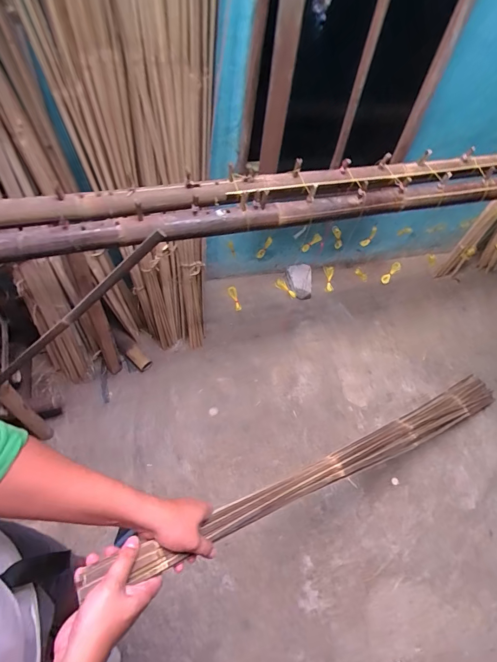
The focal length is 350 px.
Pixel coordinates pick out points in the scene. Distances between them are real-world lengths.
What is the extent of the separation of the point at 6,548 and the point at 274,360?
128.1 cm

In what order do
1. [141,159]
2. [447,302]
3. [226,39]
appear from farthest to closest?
[447,302] → [141,159] → [226,39]

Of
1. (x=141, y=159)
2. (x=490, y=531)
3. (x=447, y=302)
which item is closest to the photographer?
(x=141, y=159)

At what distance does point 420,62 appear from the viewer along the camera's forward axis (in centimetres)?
119.5

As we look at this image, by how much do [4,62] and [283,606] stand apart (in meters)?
1.82

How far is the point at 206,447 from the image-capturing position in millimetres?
1430

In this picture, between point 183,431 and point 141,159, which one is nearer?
point 141,159

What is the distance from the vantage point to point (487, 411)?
1.73 m

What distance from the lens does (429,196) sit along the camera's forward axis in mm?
1103

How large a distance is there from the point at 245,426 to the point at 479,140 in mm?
1592

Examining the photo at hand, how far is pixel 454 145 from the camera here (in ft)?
4.80

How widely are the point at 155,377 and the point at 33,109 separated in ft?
3.34

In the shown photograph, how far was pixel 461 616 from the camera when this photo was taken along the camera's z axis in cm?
126.5

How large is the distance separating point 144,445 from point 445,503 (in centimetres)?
127.6

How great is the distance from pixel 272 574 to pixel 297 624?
0.17 metres

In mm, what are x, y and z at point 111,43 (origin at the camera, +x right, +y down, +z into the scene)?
(-279, -586, 716)

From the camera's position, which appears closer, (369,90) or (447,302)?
(369,90)

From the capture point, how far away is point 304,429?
1.58m

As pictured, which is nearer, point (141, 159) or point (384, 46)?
point (384, 46)

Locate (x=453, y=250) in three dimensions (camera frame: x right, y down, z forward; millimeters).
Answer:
(1222, -480, 2096)

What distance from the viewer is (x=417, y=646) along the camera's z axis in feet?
3.95

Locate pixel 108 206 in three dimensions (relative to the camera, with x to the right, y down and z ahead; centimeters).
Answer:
(-33.8, -30.2, 85.2)

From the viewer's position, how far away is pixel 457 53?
47.50 inches
